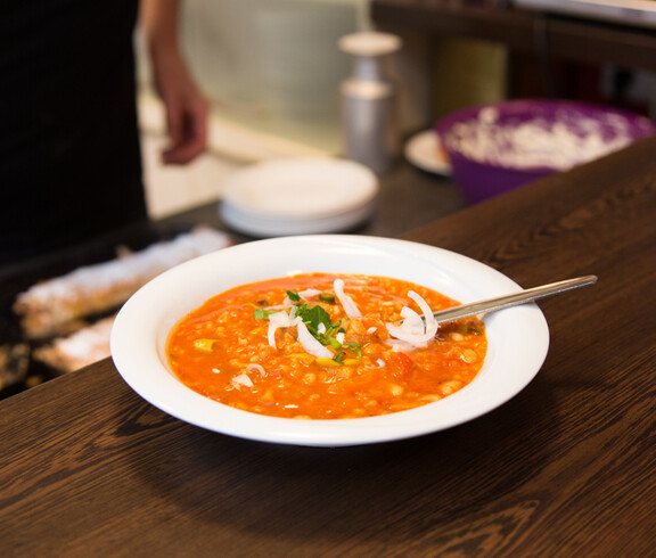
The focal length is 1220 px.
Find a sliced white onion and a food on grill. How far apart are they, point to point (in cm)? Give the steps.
Sliced white onion: at (415, 325), depth ~ 69.4 cm
Food on grill: at (105, 285), depth ~ 114.3 cm
Gap across the image ~ 25.9 cm
Depth gap = 114.3 - 69.4 = 44.9 cm
Distance = sqrt(gap across the image**2 + depth gap**2) = sqrt(25.9**2 + 44.9**2) = 51.8 cm
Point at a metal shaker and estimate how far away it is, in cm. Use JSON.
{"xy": [370, 101], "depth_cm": 151.6}
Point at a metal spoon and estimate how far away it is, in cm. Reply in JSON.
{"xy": [511, 298], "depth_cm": 69.9}
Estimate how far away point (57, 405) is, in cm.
70.0
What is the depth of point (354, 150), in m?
1.588
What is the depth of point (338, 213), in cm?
131.1
